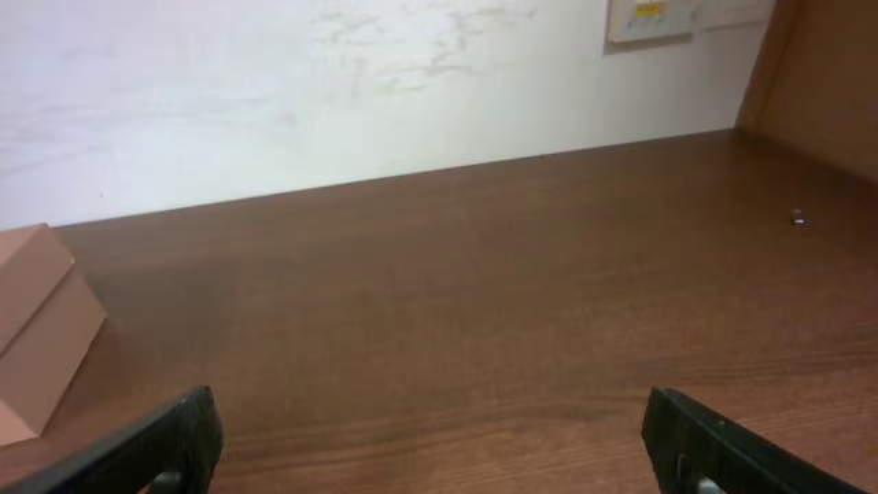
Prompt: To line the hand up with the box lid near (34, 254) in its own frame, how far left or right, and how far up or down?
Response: 0.307 m left / 0.075 m down

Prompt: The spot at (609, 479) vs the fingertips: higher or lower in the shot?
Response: Lower

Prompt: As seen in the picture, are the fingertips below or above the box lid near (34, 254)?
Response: Below

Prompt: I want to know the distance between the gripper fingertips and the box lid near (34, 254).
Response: About 0.391 m

